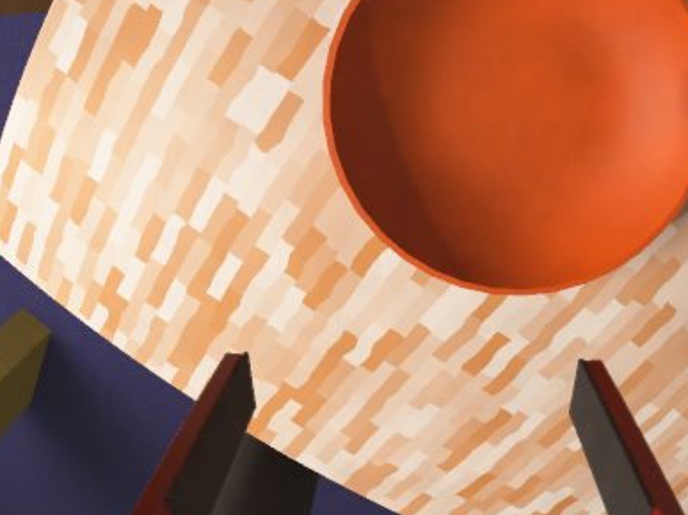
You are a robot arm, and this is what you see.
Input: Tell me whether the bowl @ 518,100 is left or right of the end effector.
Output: Should be right.
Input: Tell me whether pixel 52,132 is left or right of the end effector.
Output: Should be left.
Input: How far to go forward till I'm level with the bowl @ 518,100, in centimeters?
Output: Roughly 14.1 cm ahead of the tips.
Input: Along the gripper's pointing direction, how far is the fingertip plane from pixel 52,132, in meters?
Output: 0.153 m along the approach axis.
